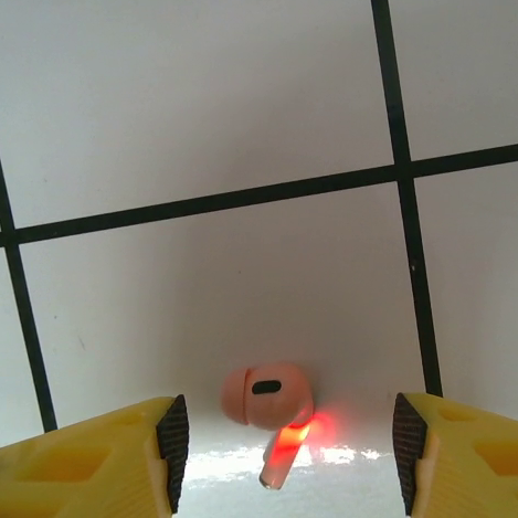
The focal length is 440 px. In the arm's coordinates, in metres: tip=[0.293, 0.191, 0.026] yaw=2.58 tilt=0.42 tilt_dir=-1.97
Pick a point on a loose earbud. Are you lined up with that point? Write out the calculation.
Loose earbud: pixel (267, 400)
Where the gripper would land: (290, 412)
Gap right in the image ~ -0.005 m
Gap up in the image ~ 0.003 m
Image right, in the arm's axes = (cos(yaw), sin(yaw)) = (cos(2.58), sin(2.58)) = (-0.846, 0.533)
Image up, in the arm's axes = (-sin(yaw), cos(yaw)) = (-0.533, -0.846)
Move = gap right * image right + gap up * image up = -0.005 * (-0.846, 0.533) + 0.003 * (-0.533, -0.846) = (0.003, -0.005) m
New position = tip + move = (0.293, 0.191) + (0.003, -0.005) = (0.296, 0.186) m
Distance to move = sqrt(0.003**2 + (-0.005)**2) = 0.006 m
Lined up (within 0.02 m)? 0.006 < 0.02, so yes
